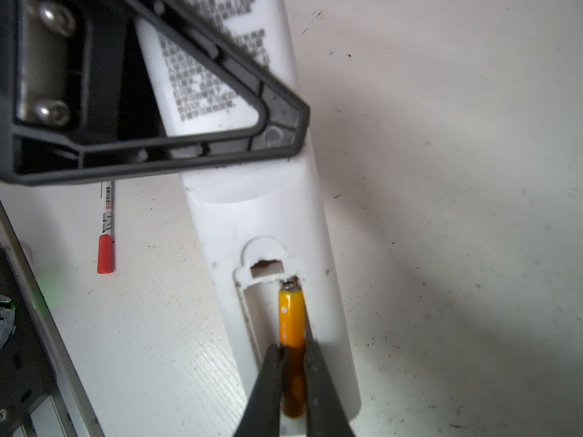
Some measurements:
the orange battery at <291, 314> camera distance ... 0.09 meters
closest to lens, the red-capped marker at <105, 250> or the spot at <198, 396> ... the spot at <198, 396>
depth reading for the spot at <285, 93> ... 0.07 meters
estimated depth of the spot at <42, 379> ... 0.23 meters
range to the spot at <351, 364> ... 0.10 meters
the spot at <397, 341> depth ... 0.20 meters
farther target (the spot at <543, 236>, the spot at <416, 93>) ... the spot at <416, 93>
